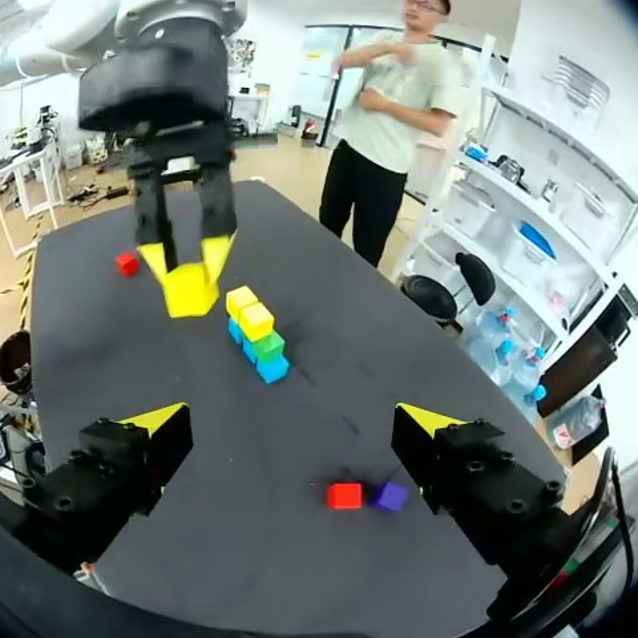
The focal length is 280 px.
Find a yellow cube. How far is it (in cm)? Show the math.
Pixel: (257, 319)
Edges: (248, 306), (264, 337)
Size in the image = √((264 - 248)² + (337 - 306)²) = 35 px
Physical size ≈ 4.2 cm
Distance = focal length · physical size / size in the image = 280 · 4.2 / 35 = 33.6 cm
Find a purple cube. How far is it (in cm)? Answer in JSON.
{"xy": [392, 495], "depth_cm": 26.1}
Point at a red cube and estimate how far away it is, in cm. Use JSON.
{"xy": [342, 495], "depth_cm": 25.5}
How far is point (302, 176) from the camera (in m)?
2.81
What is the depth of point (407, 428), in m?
0.09
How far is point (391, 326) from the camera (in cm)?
49.1
